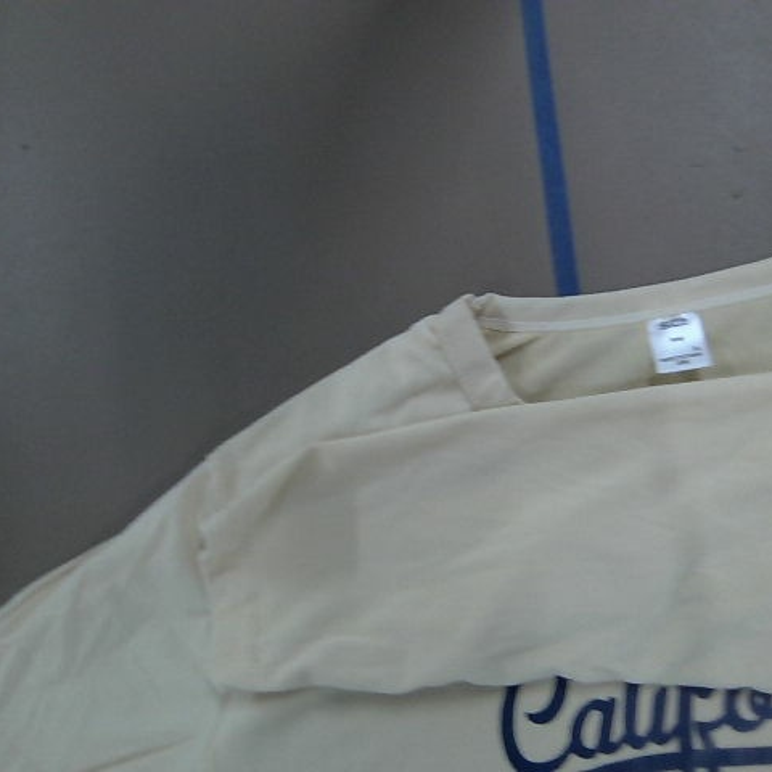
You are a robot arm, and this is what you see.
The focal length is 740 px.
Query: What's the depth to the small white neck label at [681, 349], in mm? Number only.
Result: 306
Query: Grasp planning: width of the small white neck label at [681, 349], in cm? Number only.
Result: 2.1
